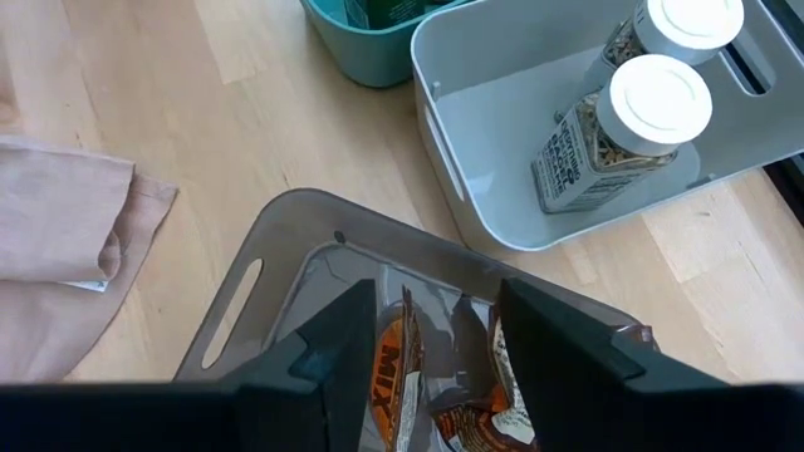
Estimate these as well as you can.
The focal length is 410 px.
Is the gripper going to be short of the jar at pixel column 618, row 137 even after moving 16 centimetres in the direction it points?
no
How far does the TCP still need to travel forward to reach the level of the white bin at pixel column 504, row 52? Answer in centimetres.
20.2 centimetres
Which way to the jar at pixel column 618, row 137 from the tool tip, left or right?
right
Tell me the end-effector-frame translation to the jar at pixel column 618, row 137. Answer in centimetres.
8.7 centimetres to the right; 2.9 centimetres up; 8.7 centimetres forward
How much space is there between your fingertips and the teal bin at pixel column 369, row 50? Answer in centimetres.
18.1 centimetres
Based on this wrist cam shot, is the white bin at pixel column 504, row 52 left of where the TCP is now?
no
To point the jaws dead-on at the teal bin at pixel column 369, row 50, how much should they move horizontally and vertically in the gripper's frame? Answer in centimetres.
2.9 centimetres to the left; 6.8 centimetres up
